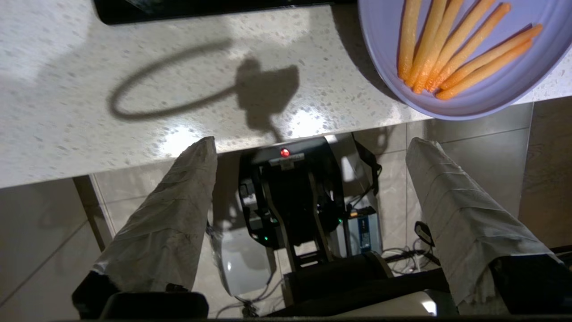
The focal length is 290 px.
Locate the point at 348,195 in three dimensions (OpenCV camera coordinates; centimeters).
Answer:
(19.5, 9.6, 93.4)

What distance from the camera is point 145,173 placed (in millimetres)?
1049

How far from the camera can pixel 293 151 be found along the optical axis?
885mm

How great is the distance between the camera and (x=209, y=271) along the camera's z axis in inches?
48.64

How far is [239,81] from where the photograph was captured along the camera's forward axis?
22.7 centimetres

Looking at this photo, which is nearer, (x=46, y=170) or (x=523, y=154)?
(x=46, y=170)

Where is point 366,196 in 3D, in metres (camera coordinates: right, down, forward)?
(0.253, 0.099, 0.936)

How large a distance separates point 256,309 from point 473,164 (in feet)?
3.706

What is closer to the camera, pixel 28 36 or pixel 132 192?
pixel 28 36

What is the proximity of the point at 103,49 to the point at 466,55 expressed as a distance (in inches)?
11.02

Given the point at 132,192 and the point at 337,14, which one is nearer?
the point at 337,14

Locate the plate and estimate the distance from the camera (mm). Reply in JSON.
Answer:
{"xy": [469, 96], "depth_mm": 252}

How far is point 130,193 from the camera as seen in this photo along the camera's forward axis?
106.5cm

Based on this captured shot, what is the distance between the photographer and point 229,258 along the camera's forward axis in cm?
94.7

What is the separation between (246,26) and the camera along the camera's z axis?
8.49 inches

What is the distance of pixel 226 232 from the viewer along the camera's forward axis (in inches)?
36.12

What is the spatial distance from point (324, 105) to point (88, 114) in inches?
7.14

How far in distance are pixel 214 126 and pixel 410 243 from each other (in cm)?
129.3
